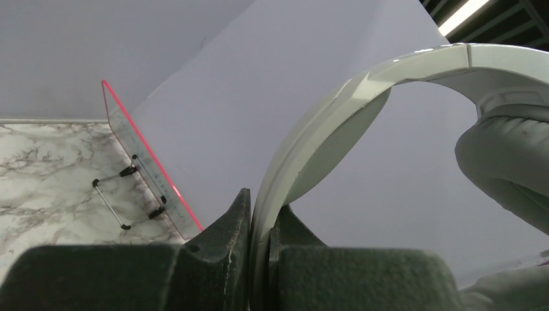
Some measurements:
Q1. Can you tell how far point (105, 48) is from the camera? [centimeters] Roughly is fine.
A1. The depth is 65 centimeters.

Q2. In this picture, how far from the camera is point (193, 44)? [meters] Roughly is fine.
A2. 0.85 meters.

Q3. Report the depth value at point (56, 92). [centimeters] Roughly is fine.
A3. Estimated at 67 centimeters.

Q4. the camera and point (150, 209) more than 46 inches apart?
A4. No

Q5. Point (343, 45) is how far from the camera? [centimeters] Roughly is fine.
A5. Around 79 centimeters.

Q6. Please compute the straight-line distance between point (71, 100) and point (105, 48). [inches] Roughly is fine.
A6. Roughly 8 inches.

